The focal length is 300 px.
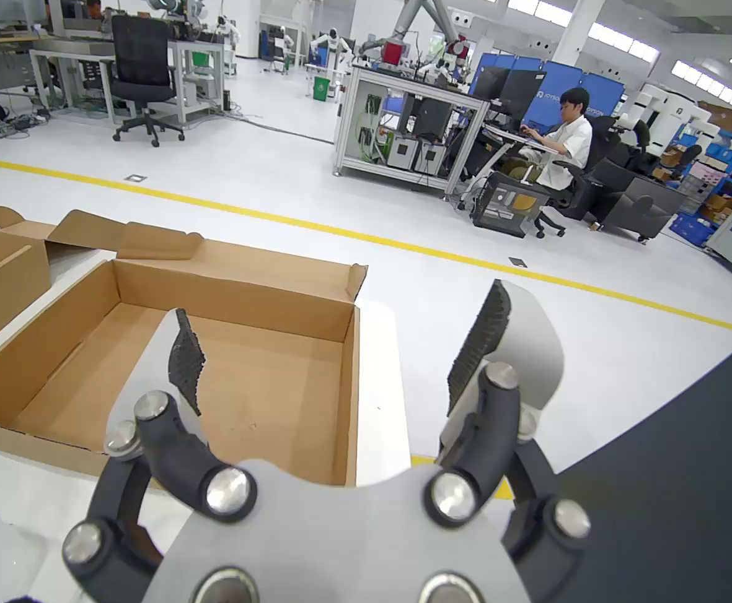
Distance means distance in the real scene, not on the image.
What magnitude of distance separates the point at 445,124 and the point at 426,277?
234.8 centimetres

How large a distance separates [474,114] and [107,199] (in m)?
3.06

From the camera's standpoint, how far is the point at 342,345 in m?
0.41

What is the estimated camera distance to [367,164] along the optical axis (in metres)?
2.96

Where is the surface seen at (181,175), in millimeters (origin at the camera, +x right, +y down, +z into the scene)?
(-1516, -1021, 2260)

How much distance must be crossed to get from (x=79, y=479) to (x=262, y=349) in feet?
0.67

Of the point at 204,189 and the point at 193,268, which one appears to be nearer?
the point at 193,268

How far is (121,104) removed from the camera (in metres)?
3.00

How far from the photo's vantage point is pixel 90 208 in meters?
1.67

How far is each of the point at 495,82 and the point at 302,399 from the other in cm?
357.6

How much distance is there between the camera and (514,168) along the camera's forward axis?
283.2cm

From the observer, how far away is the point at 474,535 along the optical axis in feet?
0.18

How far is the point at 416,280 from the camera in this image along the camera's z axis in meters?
1.90

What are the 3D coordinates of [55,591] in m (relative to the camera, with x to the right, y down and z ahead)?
(-0.216, 0.205, 0.170)

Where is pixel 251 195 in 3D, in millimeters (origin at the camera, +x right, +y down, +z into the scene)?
(-923, -830, 2265)

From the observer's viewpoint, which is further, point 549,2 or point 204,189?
point 549,2

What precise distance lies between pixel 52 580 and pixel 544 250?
10.587 feet

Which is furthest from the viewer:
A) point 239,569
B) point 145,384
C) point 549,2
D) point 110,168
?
point 549,2

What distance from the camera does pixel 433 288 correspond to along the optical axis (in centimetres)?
187.2

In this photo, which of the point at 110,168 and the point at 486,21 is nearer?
the point at 110,168

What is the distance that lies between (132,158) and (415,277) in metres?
2.54

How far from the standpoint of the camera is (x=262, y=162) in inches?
111.16

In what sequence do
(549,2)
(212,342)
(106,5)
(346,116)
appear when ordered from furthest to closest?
(549,2) > (106,5) > (346,116) > (212,342)
